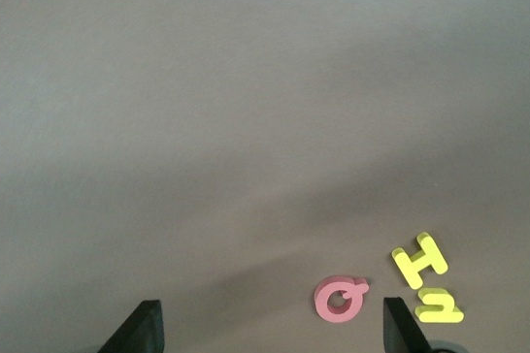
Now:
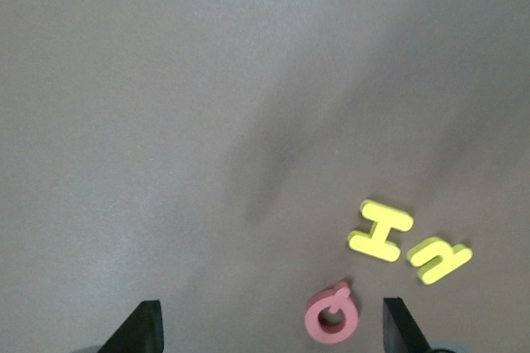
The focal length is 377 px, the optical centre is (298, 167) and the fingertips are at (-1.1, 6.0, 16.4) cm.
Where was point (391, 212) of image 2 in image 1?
[439, 254]
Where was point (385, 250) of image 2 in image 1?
[414, 277]
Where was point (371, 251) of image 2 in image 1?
[404, 271]
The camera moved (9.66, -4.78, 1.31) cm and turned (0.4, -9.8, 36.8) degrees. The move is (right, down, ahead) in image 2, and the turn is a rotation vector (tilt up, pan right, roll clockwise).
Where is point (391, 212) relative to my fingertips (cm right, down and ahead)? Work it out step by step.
In image 1: (439, 254)
Lens distortion: small
With the camera's turn undone = (439, 254) rotated by (-0.4, 9.8, -36.8) degrees = (543, 132)
Parallax in x = 543 - 391 = 152 px
Pixels from centre = 543 - 298 = 245 px
Depth = (focal length · move right - pixels from centre · move ahead) / parallax = (377 · 9.66 - 245 · 1.31) / 152 = (3641.82 - 320.95) / 152 = 3320.87 / 152 = 21.8 cm
Right of the camera = (x - centre x) · depth / focal length = (391 - 298) · 21.8 / 377 = 5.4 cm
Down from the camera = (y - centre y) · depth / focal length = (212 - 167) · 21.8 / 377 = 2.6 cm
Offset = (right, down, depth) - fingertips = (5.4, 2.6, 21.8) - (-1.1, 6.0, 16.4) = (6.5, -3.4, 5.4) cm
Would closing now pinch that exact spot? no
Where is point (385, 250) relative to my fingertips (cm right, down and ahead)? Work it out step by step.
In image 1: (414, 277)
Lens distortion: small
With the camera's turn undone = (414, 277) rotated by (-0.4, 9.8, -36.8) degrees = (534, 169)
Parallax in x = 534 - 385 = 149 px
Pixels from centre = 534 - 298 = 236 px
Depth = (focal length · move right - pixels from centre · move ahead) / parallax = (377 · 9.66 - 236 · 1.31) / 149 = (3641.82 - 309.16) / 149 = 3332.66 / 149 = 22.4 cm
Right of the camera = (x - centre x) · depth / focal length = (385 - 298) · 22.4 / 377 = 5.2 cm
Down from the camera = (y - centre y) · depth / focal length = (250 - 167) · 22.4 / 377 = 4.9 cm
Offset = (right, down, depth) - fingertips = (5.2, 4.9, 22.4) - (-1.1, 6.0, 16.4) = (6.3, -1.1, 6.0) cm
Would closing now pinch that exact spot? no
